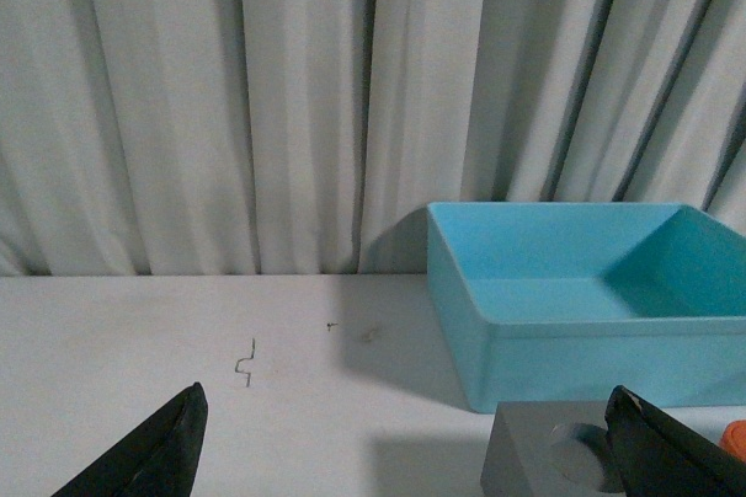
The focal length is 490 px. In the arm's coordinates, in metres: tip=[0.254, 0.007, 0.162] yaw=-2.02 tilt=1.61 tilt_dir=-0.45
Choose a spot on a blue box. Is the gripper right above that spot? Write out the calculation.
Blue box: pixel (574, 342)
Where the gripper would land: below the image
Error right in the image: about 0.166 m
Error up in the image: about 0.227 m
Image right, in the arm's axes = (cos(yaw), sin(yaw)) = (cos(-2.02), sin(-2.02)) = (-0.434, -0.901)
Image up, in the arm's axes = (-sin(yaw), cos(yaw)) = (0.901, -0.434)
Move = error right * image right + error up * image up = 0.166 * (-0.434, -0.901) + 0.227 * (0.901, -0.434) = (0.132, -0.248) m
Target = tip + move = (0.254, 0.007) + (0.132, -0.248) = (0.386, -0.241) m
Length of the move = sqrt(0.132^2 + (-0.248)^2) = 0.281 m
Lined up (within 0.02 m)? 0.281 >= 0.02, so no
